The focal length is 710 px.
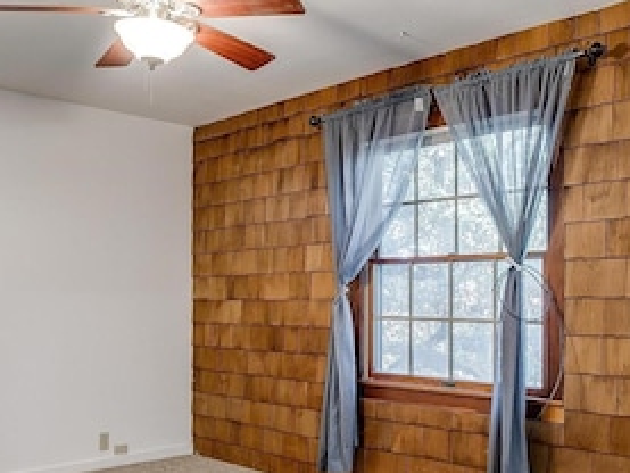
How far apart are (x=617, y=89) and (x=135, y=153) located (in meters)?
3.44

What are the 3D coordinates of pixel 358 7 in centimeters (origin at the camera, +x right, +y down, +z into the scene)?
(20, -108, 350)

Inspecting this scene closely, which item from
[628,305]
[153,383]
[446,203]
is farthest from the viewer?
[153,383]

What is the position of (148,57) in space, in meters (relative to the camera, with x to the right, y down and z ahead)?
(-0.64, -0.68, 2.81)

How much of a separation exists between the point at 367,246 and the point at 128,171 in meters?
2.09

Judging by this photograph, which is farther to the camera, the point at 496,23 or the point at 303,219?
the point at 303,219

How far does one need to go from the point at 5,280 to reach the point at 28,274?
159 mm

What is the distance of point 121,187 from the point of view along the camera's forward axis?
17.5ft

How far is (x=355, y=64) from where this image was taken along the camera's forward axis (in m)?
4.31

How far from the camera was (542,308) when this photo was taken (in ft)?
11.7

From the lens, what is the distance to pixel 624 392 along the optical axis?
3240 mm

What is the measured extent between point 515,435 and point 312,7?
2.27 m

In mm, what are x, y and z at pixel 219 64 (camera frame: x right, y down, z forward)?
(-562, -993, 4264)

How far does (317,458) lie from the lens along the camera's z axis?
4.47 meters

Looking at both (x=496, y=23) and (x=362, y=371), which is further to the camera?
(x=362, y=371)

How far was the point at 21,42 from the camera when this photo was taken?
3884 mm

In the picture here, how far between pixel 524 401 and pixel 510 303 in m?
0.49

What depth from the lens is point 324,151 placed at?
4681 mm

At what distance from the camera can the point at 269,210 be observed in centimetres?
509

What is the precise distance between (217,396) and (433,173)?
245cm

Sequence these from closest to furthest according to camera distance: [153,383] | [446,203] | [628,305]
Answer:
[628,305] → [446,203] → [153,383]

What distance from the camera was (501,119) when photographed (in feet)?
12.1

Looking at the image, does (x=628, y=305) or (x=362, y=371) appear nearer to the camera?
(x=628, y=305)
